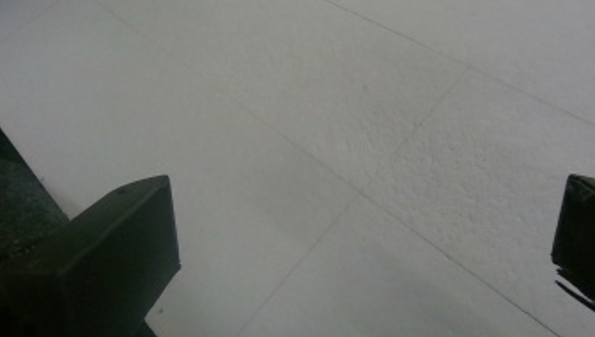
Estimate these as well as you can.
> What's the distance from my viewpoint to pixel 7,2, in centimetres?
approximately 33.9cm
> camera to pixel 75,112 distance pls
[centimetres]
approximately 25.8cm
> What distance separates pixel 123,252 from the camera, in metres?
approximately 0.072m
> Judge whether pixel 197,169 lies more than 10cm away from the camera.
yes
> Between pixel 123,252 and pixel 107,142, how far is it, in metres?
approximately 0.188m
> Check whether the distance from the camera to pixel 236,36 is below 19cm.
no
